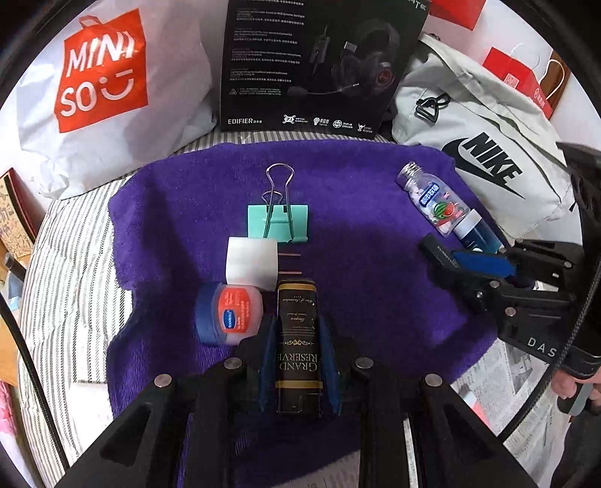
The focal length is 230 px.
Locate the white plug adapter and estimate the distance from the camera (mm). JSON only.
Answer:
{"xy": [251, 265], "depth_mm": 121}

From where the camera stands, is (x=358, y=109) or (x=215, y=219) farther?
(x=358, y=109)

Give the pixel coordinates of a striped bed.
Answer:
(74, 270)

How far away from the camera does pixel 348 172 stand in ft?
0.679

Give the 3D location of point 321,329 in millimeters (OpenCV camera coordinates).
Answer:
(12, 34, 109)

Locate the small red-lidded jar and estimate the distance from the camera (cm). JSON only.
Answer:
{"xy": [228, 315], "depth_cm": 11.1}

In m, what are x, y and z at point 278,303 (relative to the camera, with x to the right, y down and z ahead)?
(-0.010, 0.023, 0.124)

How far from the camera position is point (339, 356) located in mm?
84

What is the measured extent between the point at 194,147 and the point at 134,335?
20.6cm

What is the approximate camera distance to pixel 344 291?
0.151 metres

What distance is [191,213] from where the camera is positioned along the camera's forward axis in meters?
0.153

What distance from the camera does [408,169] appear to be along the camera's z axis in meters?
0.203

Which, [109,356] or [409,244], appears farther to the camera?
[409,244]

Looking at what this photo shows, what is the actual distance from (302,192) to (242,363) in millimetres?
149

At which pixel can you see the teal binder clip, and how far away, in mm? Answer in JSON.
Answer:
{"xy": [277, 222], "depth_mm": 153}

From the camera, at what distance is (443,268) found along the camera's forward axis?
140mm

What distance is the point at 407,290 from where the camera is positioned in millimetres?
160

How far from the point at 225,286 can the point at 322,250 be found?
0.074 metres

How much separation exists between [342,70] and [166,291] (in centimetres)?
26.5

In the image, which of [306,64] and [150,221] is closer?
[150,221]

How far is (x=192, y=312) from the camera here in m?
0.121

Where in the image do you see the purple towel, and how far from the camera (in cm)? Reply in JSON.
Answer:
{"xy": [357, 225], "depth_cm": 18.2}
